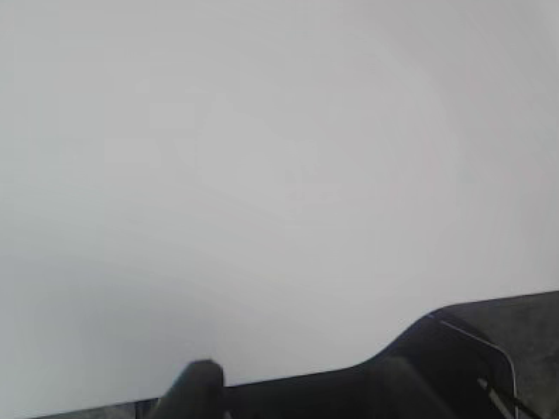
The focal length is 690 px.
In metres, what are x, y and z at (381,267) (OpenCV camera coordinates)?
(0.054, 0.030, 0.362)

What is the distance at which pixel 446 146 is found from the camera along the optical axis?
37.3cm

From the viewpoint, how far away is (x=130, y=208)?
1.089 ft

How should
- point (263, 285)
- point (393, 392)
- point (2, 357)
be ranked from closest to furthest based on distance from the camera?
point (393, 392)
point (2, 357)
point (263, 285)

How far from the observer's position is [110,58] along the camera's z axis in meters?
0.333

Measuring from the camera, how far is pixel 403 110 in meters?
0.368

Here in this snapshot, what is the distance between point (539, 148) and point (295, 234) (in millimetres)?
148

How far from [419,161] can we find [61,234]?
18.5 cm

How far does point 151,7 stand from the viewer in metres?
0.339

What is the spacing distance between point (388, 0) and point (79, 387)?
0.248 metres

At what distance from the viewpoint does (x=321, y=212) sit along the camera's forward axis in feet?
1.165

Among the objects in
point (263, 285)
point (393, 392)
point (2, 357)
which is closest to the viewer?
point (393, 392)

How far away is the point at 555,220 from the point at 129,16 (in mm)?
252

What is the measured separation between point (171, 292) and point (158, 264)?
15 mm

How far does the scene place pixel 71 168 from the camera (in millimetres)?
326

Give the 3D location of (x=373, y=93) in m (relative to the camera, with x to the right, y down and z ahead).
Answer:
(0.049, -0.060, 0.364)

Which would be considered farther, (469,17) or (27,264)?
(469,17)

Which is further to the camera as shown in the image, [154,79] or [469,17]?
[469,17]

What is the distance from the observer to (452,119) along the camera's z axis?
0.375 metres

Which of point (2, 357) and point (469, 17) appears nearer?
point (2, 357)

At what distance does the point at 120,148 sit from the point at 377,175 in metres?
0.131

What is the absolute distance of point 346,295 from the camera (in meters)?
0.357

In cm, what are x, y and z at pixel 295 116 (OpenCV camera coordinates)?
(0.8, -4.7, 35.4)
